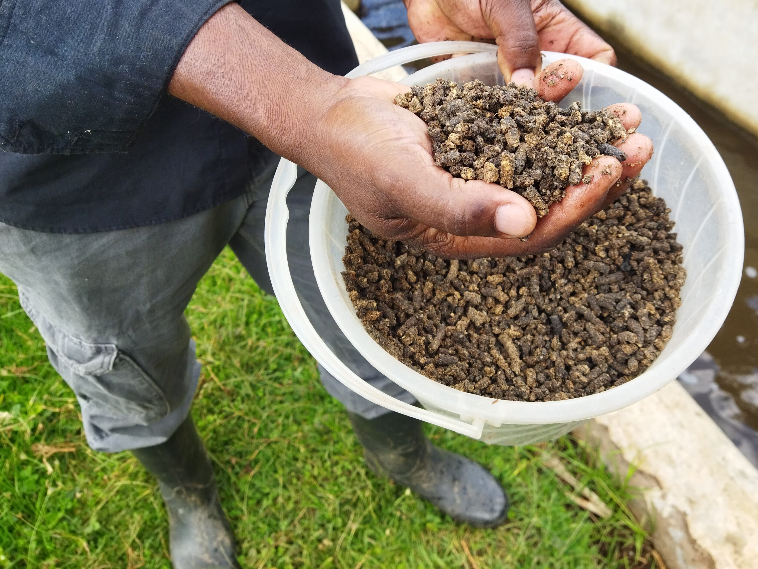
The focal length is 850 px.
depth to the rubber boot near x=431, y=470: 132cm
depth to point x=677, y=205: 105cm
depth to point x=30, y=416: 140cm
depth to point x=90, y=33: 73cm
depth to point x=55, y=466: 137cm
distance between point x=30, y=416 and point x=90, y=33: 90cm
